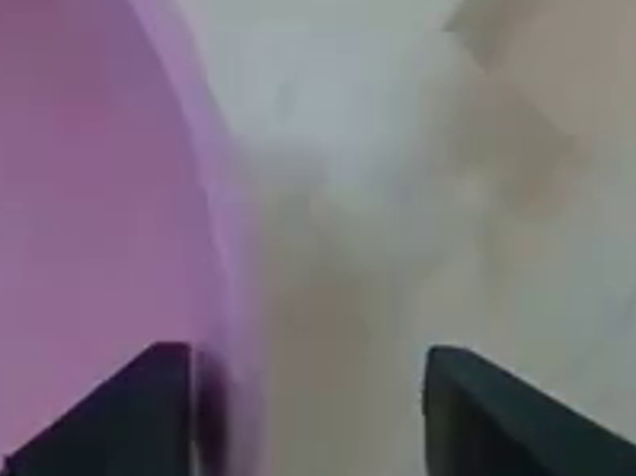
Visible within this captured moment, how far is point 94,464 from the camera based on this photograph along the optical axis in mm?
75

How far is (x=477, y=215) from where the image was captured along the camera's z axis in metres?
0.19

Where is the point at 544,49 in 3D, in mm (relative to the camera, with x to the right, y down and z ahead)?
(40, -34, 190)

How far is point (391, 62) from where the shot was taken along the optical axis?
0.18 m

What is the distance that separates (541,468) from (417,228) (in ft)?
0.36

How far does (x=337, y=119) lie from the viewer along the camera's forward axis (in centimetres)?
18.0

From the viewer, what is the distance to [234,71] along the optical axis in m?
0.17

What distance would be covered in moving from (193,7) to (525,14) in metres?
0.06

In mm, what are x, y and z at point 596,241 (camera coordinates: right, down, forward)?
(51, 0, 197)

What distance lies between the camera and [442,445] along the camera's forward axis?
0.327 feet

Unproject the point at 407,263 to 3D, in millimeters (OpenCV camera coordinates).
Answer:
(15, 4, 186)

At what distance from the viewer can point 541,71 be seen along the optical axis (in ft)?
0.62

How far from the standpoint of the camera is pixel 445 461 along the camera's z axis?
0.10m

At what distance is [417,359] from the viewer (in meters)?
0.19
